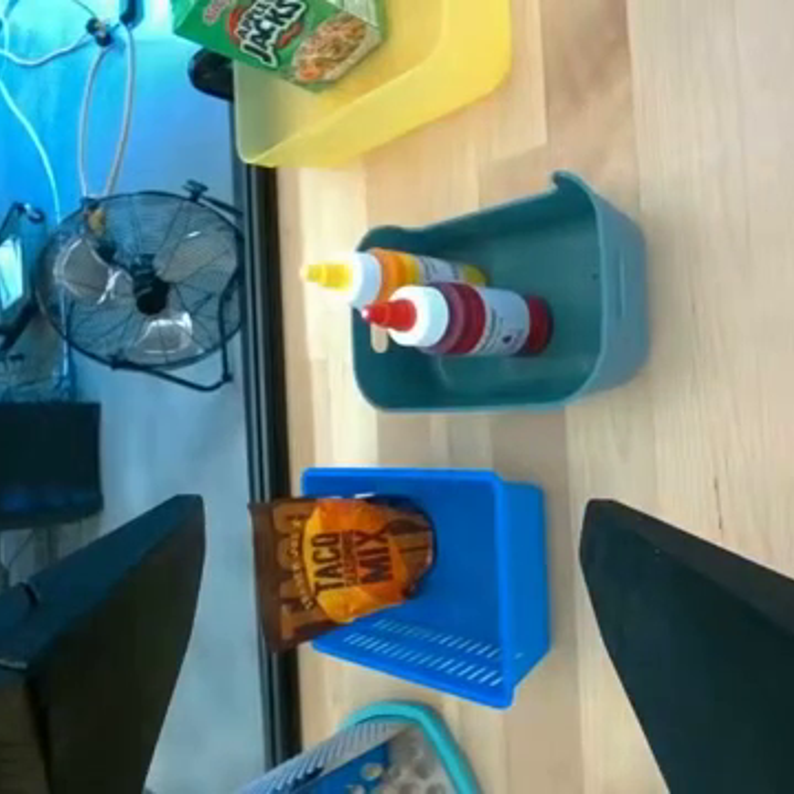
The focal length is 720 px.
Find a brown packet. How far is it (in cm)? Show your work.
Pixel: (345, 550)
Opposite edges: (340, 499), (349, 620)
Span in pixels = √((349 - 340)² + (620 - 499)²) = 121 px
Actual span ≈ 6.8 cm
Distance from the camera = focal length · actual span / span in pixels = 720 · 6.8 / 121 = 40.5 cm
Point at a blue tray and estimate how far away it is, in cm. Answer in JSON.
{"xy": [554, 245], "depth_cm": 37.5}
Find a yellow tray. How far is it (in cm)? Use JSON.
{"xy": [442, 58], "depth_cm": 36.5}
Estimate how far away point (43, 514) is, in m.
2.738
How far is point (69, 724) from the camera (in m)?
0.065
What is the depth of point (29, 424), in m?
2.756
